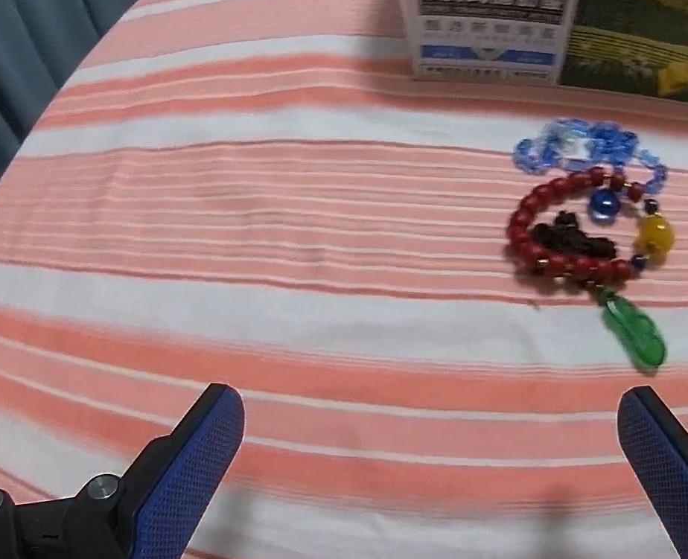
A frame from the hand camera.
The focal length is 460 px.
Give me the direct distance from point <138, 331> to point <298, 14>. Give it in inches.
Approximately 10 inches.
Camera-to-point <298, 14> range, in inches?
Estimated at 12 inches.
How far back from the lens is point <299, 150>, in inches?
9 inches, roughly.
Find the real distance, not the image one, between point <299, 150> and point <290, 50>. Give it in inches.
The distance is about 4 inches.
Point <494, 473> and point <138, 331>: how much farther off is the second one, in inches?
About 2 inches.
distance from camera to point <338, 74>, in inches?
I'd say 10 inches.
